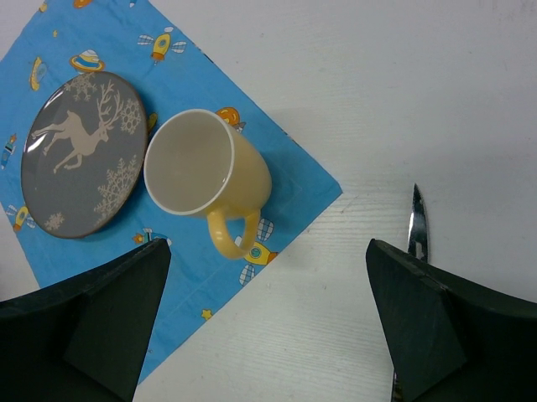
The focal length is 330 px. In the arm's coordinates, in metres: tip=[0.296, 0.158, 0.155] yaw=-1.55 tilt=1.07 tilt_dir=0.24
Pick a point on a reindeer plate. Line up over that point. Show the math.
Reindeer plate: pixel (86, 142)
Spot straight below the gripper: (333, 251)
Gap right in the picture ≈ -0.308 m
Gap up in the picture ≈ 0.141 m
Picture right, in the arm's axes = (cos(yaw), sin(yaw)) = (cos(-1.55), sin(-1.55)) = (0.021, -1.000)
Picture up, in the arm's axes = (-sin(yaw), cos(yaw)) = (1.000, 0.021)
Move = gap right × picture right + gap up × picture up = -0.308 × (0.021, -1.000) + 0.141 × (1.000, 0.021) = (0.135, 0.311) m
Goal = tip + move = (0.296, 0.158) + (0.135, 0.311) = (0.431, 0.469) m
Length of the move = √(0.135² + 0.311²) = 0.339 m
Lined up before the move (within 0.02 m)? 0.339 ≥ 0.02, so no
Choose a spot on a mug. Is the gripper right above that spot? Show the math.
Mug: pixel (204, 172)
Spot straight below the gripper: (333, 251)
Gap right in the picture ≈ -0.100 m
Gap up in the picture ≈ 0.070 m
Picture right, in the arm's axes = (cos(yaw), sin(yaw)) = (cos(-1.55), sin(-1.55)) = (0.021, -1.000)
Picture up, in the arm's axes = (-sin(yaw), cos(yaw)) = (1.000, 0.021)
Move = gap right × picture right + gap up × picture up = -0.100 × (0.021, -1.000) + 0.070 × (1.000, 0.021) = (0.068, 0.101) m
Goal = tip + move = (0.296, 0.158) + (0.068, 0.101) = (0.364, 0.259) m
Length of the move = √(0.068² + 0.101²) = 0.122 m
Lined up (within 0.02 m)? 0.122 ≥ 0.02, so no
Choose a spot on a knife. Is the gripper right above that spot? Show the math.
Knife: pixel (418, 234)
Spot straight below the gripper: (333, 251)
Gap right in the picture ≈ 0.069 m
Gap up in the picture ≈ 0.013 m
Picture right, in the arm's axes = (cos(yaw), sin(yaw)) = (cos(-1.55), sin(-1.55)) = (0.021, -1.000)
Picture up, in the arm's axes = (-sin(yaw), cos(yaw)) = (1.000, 0.021)
Move = gap right × picture right + gap up × picture up = 0.069 × (0.021, -1.000) + 0.013 × (1.000, 0.021) = (0.014, -0.069) m
Goal = tip + move = (0.296, 0.158) + (0.014, -0.069) = (0.310, 0.089) m
Length of the move = √(0.014² + (-0.069)²) = 0.070 m
Lined up (within 0.02 m)? 0.070 ≥ 0.02, so no
